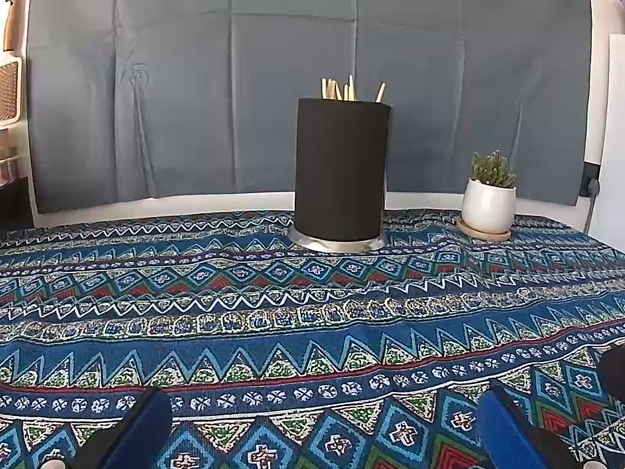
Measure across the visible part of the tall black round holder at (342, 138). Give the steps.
Actual span ≈ 9.6 cm
Edges: (296, 173), (384, 179)
Span in pixels = √((384 − 296)² + (179 − 173)²) = 88 px
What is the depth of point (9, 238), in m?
0.421
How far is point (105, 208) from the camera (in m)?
0.583
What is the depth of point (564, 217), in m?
0.783
